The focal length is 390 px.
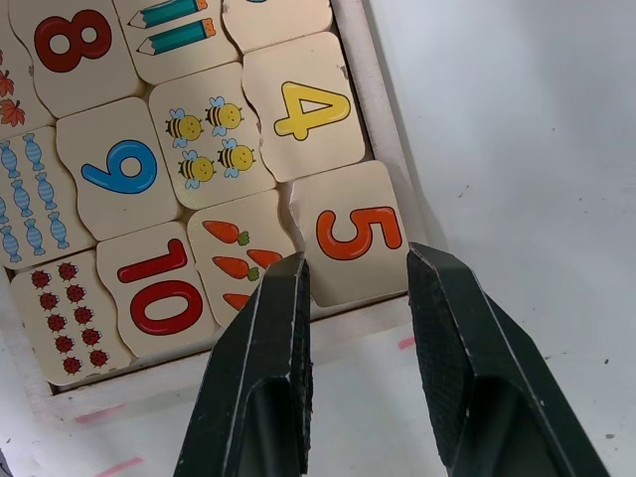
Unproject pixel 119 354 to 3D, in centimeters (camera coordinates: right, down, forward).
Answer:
(-6.0, 3.5, 11.5)

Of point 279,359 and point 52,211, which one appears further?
point 52,211

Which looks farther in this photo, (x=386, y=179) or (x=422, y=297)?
(x=386, y=179)

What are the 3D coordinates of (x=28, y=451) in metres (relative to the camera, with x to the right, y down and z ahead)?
(-0.095, 0.070, 0.126)

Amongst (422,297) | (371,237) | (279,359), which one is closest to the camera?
(279,359)

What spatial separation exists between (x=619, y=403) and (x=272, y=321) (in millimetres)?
118

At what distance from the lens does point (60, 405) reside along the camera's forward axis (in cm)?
12.1

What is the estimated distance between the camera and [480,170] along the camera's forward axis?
0.363ft

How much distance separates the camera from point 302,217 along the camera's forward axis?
0.356 ft

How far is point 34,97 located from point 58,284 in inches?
2.09

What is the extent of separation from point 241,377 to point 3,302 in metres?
0.10

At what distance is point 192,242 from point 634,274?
0.427 feet

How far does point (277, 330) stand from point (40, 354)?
94 mm

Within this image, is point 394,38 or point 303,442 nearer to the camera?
point 303,442

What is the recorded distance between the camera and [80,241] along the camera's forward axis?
11.1cm

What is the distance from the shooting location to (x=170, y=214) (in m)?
0.11

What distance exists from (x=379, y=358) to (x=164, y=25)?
0.11 m

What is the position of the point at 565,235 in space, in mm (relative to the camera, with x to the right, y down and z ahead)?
(73, -1, 113)

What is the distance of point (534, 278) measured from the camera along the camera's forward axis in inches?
4.51

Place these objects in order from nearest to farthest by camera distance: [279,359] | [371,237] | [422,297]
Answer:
[279,359] → [422,297] → [371,237]

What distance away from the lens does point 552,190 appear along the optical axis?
111mm

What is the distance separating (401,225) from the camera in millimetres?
106

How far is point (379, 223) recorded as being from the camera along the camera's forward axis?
106 millimetres
